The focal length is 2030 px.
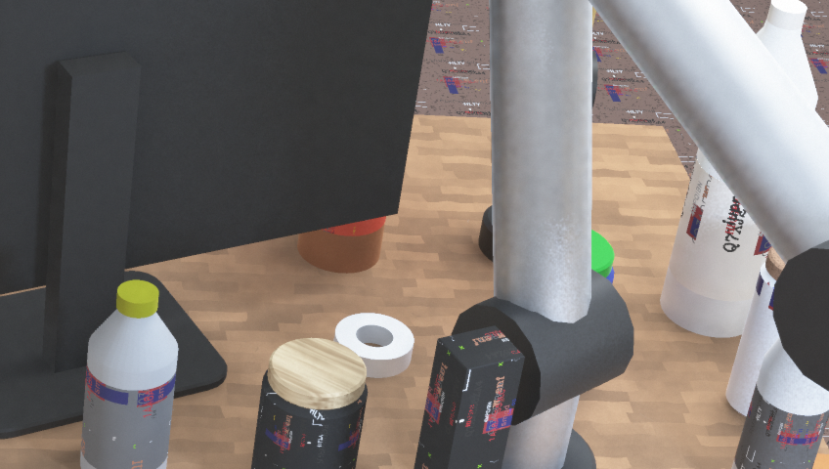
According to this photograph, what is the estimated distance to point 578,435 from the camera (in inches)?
63.24

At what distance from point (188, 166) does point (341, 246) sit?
23.0 cm

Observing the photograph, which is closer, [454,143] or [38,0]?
[38,0]

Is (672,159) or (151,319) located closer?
(151,319)

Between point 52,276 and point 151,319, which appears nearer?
point 151,319

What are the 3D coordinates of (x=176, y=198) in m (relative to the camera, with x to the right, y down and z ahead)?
(-0.191, -0.029, 1.624)

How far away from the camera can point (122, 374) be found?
146.6 centimetres

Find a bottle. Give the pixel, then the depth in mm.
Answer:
(129, 385), 1471 mm

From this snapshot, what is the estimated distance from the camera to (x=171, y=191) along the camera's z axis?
5.306 ft

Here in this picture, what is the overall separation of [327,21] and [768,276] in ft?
1.361

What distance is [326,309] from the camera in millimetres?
1765

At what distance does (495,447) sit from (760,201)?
296mm

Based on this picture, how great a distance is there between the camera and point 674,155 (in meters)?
2.088

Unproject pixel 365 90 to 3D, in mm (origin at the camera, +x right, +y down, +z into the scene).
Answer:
(-41, -119, 1669)

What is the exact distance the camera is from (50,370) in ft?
5.314

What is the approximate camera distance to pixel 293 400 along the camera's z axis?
147.3 cm

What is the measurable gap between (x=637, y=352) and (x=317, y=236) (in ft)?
0.989

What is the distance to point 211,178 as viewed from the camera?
163.2 centimetres
